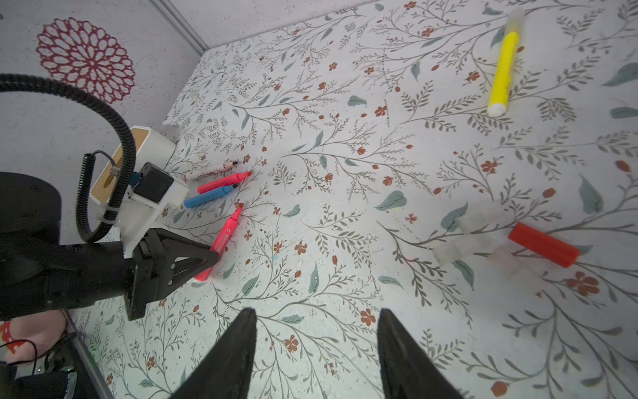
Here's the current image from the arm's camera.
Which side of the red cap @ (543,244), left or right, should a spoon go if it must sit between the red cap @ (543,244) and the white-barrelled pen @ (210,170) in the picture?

left

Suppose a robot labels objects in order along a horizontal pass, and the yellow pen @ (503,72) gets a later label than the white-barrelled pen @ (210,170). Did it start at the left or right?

left

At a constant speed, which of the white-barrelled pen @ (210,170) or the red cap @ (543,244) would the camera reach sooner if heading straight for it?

the red cap

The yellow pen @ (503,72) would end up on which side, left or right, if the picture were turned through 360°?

right

